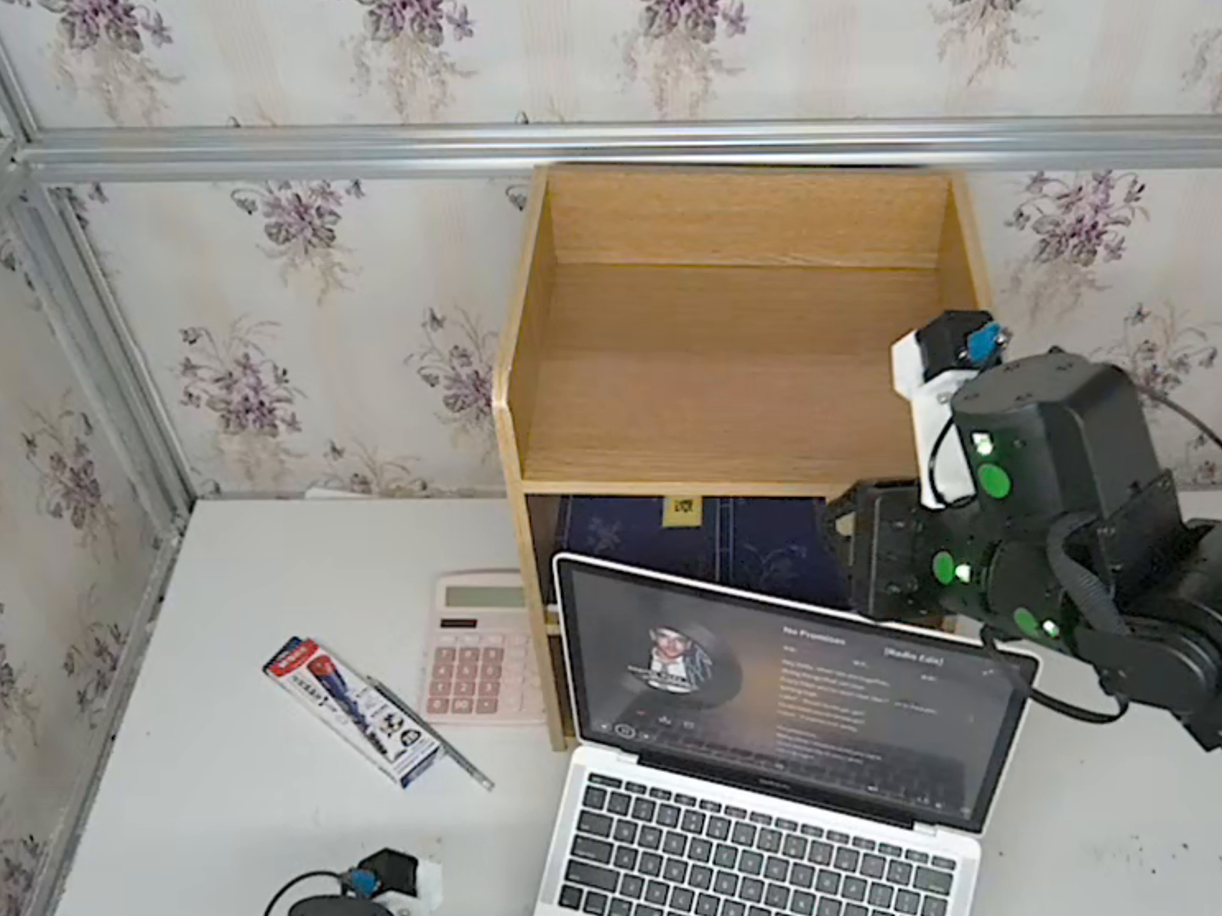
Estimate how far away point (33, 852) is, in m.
1.01
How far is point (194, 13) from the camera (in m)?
0.90
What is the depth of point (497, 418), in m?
0.74
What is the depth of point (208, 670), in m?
1.10
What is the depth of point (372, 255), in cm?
107.2
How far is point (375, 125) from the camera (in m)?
0.98
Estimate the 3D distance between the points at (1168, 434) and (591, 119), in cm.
65.8
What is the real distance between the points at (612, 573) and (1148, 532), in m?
0.35
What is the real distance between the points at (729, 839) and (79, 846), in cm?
54.4
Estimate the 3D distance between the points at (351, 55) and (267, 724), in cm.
56.0
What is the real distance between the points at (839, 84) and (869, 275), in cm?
16.2
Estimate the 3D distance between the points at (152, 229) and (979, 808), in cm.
84.9
